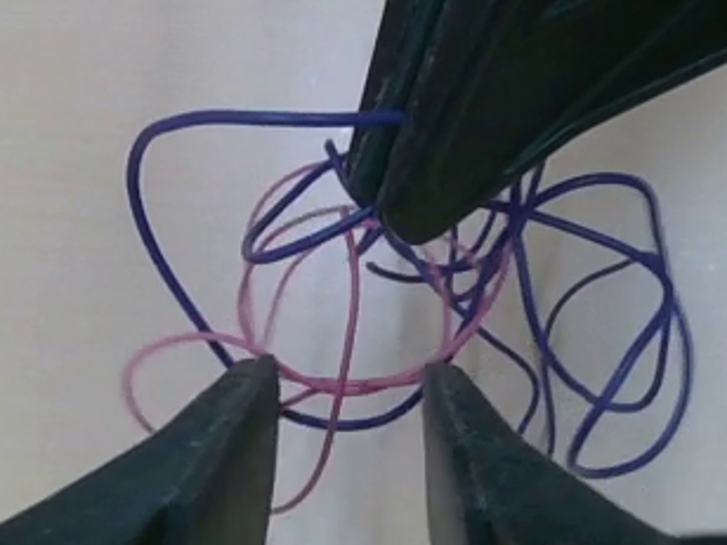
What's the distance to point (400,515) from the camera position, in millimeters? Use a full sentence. Measured from the camera, point (400,515) is 254 millimeters away.
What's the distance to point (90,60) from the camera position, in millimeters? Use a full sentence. Measured from the camera, point (90,60) is 291 millimeters away.
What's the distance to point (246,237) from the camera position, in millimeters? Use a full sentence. Measured from the camera, point (246,237) is 272 millimeters away.
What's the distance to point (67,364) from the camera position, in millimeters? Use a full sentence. Measured from the camera, point (67,364) is 271 millimeters away.
